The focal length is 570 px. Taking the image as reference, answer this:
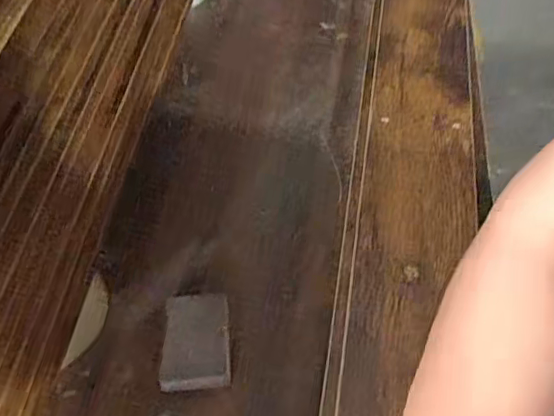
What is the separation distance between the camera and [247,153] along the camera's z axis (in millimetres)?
594

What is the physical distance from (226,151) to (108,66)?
150 millimetres

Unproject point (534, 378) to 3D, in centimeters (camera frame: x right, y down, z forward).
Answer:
(12.6, 8.4, 28.3)

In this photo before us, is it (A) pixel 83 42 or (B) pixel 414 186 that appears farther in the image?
(B) pixel 414 186

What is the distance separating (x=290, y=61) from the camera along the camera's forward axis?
67.1 cm

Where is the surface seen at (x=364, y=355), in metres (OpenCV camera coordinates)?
(0.062, 0.104, 0.407)

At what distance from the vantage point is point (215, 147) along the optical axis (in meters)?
0.59

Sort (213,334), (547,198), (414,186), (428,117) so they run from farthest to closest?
(428,117)
(414,186)
(213,334)
(547,198)

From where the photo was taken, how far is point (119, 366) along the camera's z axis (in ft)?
1.47

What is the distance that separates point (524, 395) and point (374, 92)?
0.37m

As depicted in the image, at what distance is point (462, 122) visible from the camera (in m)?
0.55

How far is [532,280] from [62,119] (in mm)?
337

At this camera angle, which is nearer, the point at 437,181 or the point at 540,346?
the point at 540,346

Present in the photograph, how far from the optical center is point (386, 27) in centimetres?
64.6

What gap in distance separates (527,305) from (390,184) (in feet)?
0.76

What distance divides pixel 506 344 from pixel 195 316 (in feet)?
0.81

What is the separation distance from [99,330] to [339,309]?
18.9 cm

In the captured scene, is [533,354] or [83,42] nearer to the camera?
[533,354]

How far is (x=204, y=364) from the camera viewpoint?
442mm

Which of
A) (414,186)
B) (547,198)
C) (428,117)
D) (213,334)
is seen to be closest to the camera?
(547,198)

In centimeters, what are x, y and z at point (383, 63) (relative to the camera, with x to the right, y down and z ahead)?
(11.3, -15.3, 60.4)

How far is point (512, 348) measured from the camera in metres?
0.29

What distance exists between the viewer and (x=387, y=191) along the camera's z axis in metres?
0.51
